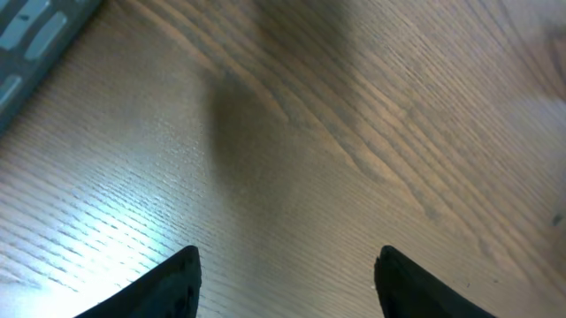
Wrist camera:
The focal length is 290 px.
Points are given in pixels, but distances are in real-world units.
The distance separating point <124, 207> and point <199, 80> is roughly 4.0 in.
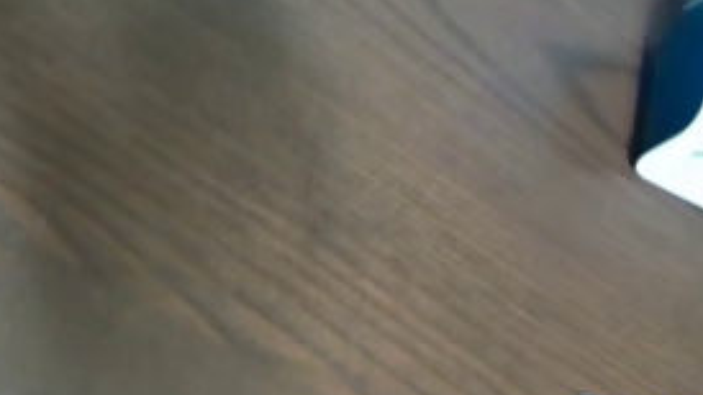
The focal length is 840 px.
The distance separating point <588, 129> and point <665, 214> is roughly 2.8 in.
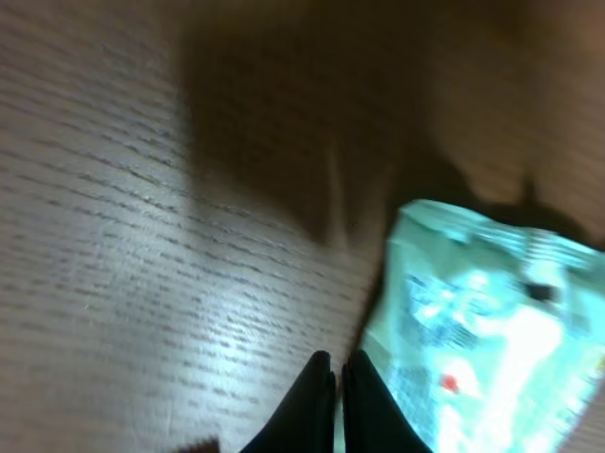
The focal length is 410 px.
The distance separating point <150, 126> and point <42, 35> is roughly 1.1 in.
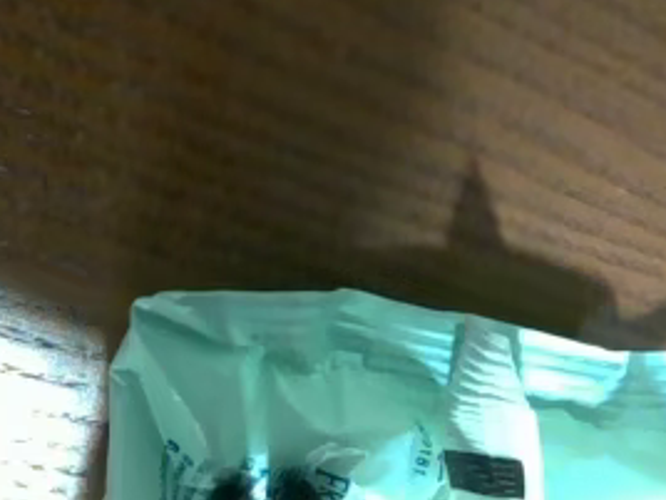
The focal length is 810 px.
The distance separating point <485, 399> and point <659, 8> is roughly 2.0 in.
